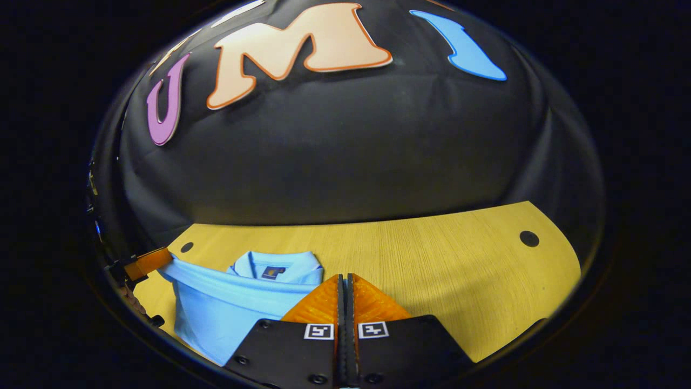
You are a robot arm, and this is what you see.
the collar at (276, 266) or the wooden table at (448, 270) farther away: the collar
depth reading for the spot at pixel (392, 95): 8.8 inches
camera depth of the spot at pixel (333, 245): 12.4 inches
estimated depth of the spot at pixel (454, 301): 6.2 inches
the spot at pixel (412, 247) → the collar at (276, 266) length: 9.6 inches
